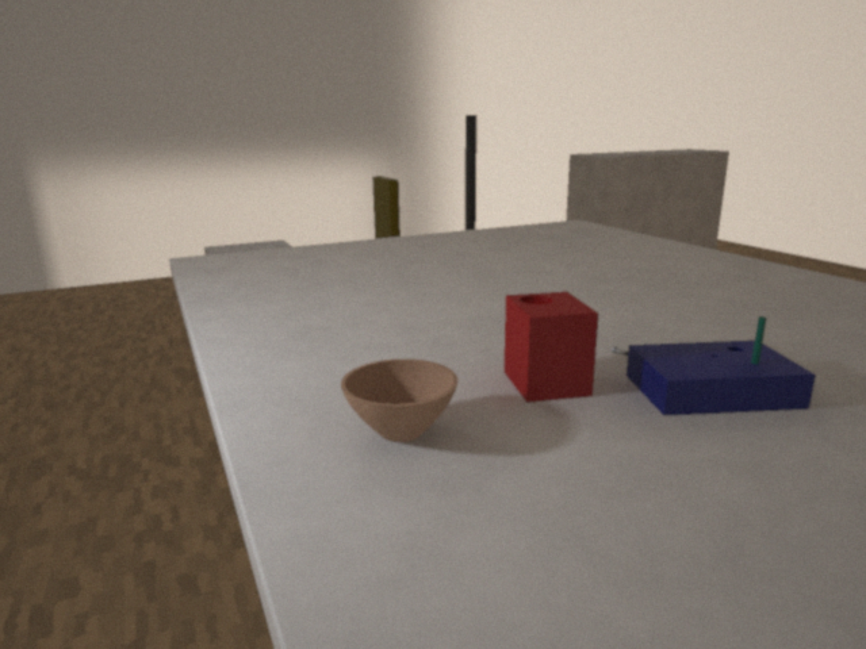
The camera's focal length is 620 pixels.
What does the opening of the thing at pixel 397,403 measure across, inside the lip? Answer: 83 millimeters
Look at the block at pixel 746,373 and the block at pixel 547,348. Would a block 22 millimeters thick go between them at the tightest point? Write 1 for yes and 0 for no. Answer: 1
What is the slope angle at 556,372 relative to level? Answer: 90°
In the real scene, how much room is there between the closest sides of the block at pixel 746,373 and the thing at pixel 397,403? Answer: 171 millimeters
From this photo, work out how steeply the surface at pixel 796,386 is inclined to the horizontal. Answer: 90°
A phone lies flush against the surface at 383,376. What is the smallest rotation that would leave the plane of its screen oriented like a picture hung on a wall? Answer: 27°
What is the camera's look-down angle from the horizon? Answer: 18°
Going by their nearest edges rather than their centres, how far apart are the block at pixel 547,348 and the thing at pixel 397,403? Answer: 73 millimeters
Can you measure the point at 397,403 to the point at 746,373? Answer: 288 millimeters
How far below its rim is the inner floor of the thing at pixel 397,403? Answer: 38 millimeters
